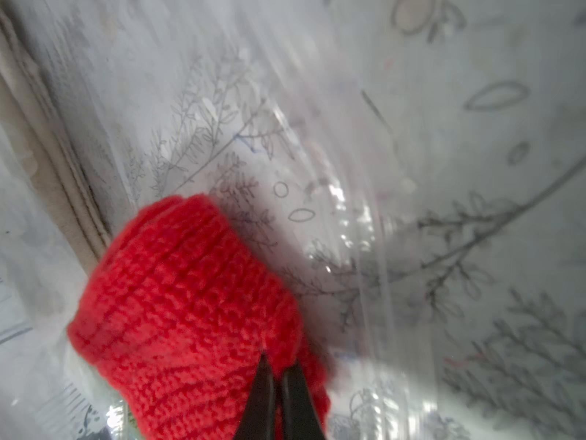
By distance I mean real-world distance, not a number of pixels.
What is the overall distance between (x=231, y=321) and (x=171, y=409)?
0.042m

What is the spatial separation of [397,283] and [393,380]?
0.123ft

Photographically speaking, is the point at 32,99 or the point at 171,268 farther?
the point at 32,99

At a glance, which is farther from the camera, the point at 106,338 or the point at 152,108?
the point at 152,108

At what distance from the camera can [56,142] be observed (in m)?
0.197

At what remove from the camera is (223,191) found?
0.108 meters

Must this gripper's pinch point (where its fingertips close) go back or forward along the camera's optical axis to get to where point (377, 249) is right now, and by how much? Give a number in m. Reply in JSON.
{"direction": "back", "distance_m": 0.019}

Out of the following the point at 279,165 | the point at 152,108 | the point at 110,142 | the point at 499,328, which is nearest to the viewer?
the point at 499,328

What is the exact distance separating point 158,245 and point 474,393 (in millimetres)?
108

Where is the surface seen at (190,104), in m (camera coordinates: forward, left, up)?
(0.101, 0.043, 0.045)

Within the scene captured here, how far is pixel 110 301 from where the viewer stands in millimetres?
87

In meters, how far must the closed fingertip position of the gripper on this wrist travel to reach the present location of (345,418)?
0.046

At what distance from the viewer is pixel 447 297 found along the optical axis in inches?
2.71

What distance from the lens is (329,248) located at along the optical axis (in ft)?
0.281

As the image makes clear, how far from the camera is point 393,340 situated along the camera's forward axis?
0.273ft

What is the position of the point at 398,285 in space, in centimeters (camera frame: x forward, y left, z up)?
(7.6, -3.1, -1.8)

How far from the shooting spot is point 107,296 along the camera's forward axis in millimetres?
87

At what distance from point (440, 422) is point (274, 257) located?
7.5cm

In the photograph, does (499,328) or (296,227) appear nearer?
(499,328)

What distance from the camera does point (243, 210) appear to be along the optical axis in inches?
4.11

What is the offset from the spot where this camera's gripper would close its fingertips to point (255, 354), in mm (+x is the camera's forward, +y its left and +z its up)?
(-8, 8, 6)

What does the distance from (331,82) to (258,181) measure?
1.63 inches

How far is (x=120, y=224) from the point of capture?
20.1cm

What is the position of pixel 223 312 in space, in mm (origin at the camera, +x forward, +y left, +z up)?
(85, 24, -30)

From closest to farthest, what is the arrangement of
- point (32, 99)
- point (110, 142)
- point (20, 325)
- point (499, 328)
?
point (499, 328)
point (110, 142)
point (32, 99)
point (20, 325)

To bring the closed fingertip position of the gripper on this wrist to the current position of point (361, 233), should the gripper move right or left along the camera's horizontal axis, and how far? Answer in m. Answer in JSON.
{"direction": "right", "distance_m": 0.026}

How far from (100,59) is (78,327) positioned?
13.1cm
